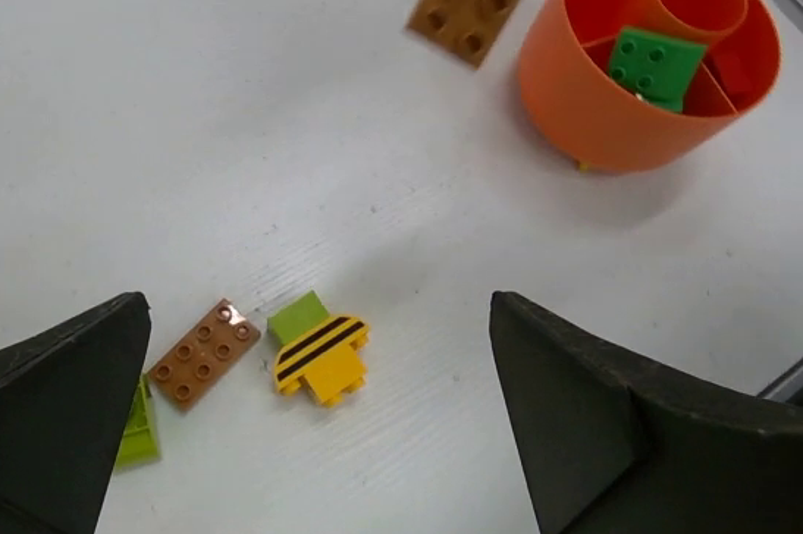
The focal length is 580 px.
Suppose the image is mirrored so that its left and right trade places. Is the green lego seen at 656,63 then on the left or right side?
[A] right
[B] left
B
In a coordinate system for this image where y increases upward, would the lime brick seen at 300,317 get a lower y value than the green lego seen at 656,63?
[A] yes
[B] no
A
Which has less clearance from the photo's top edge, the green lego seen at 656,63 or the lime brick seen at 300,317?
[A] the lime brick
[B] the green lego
B
